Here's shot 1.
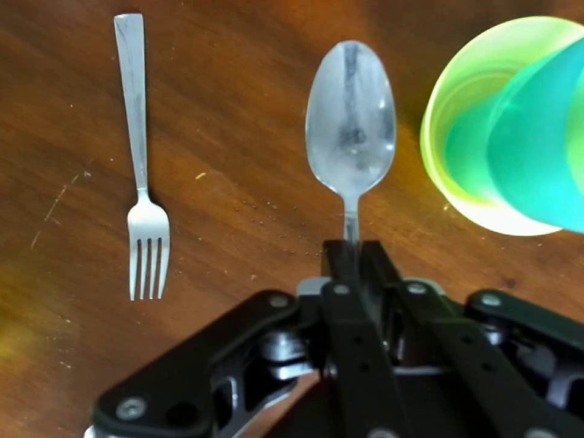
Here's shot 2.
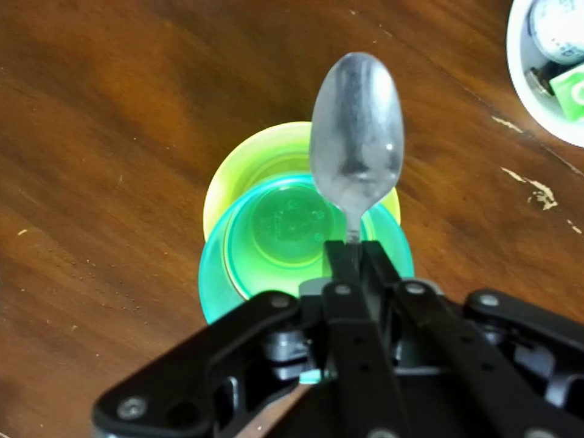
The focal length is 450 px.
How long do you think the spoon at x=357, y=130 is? Roughly 0.069 meters
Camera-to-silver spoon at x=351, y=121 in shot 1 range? Roughly 0.167 meters
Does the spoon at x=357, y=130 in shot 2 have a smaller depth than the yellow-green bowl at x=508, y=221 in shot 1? Yes
